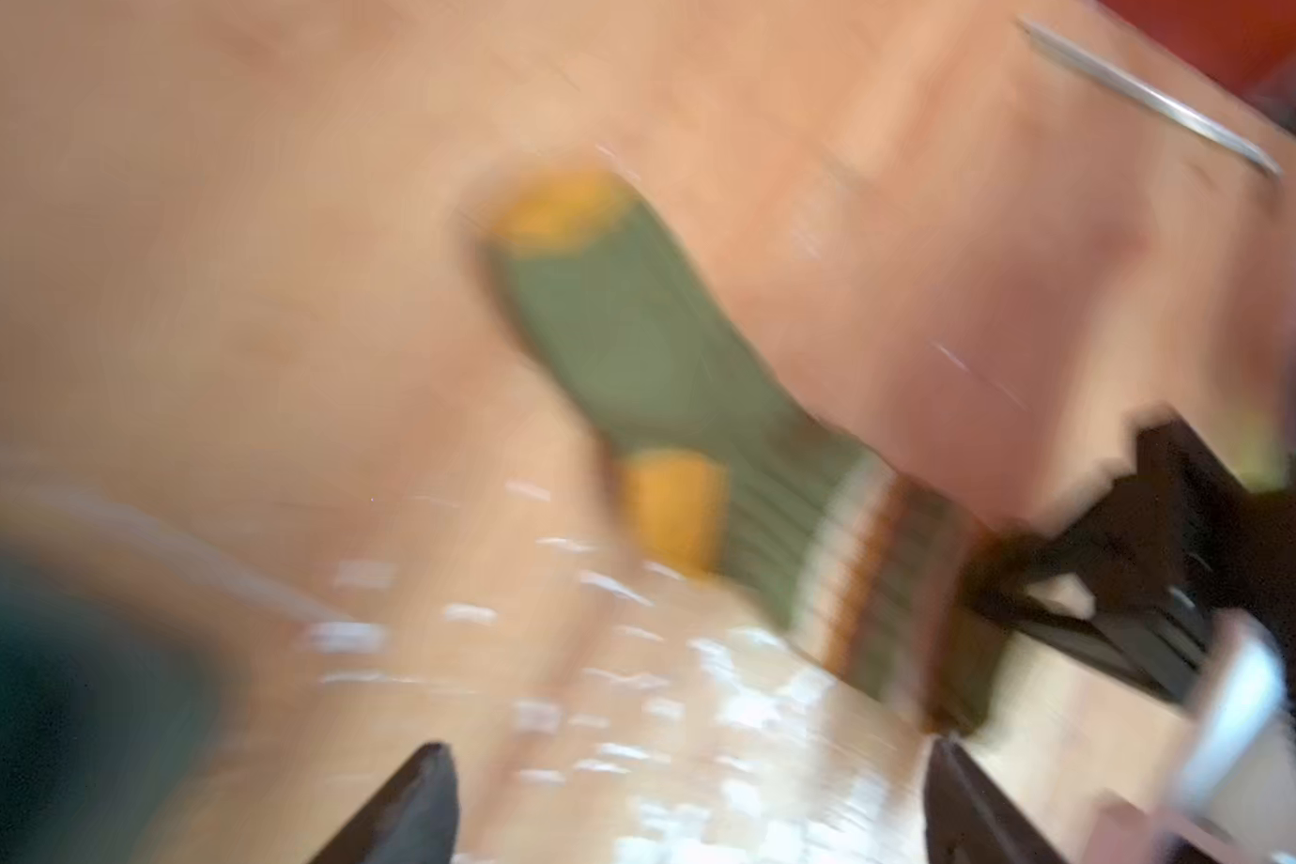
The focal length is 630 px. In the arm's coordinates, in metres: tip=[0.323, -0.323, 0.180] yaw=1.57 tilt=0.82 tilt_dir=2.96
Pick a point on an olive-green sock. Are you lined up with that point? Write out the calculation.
Olive-green sock: pixel (648, 338)
Spot straight below the gripper: (599, 699)
Gap right in the image ≈ 0.018 m
Gap up in the image ≈ 0.146 m
Image right, in the arm's axes = (cos(yaw), sin(yaw)) = (cos(1.57), sin(1.57)) = (0.001, 1.000)
Image up, in the arm's axes = (-sin(yaw), cos(yaw)) = (-1.000, 0.001)
Move = gap right × image right + gap up × image up = 0.018 × (0.001, 1.000) + 0.146 × (-1.000, 0.001) = (-0.146, 0.018) m
Goal = tip + move = (0.323, -0.323) + (-0.146, 0.018) = (0.177, -0.305) m
Distance to move = √((-0.146)² + 0.018²) = 0.147 m
Lined up (within 0.02 m)? 0.147 ≥ 0.02, so no
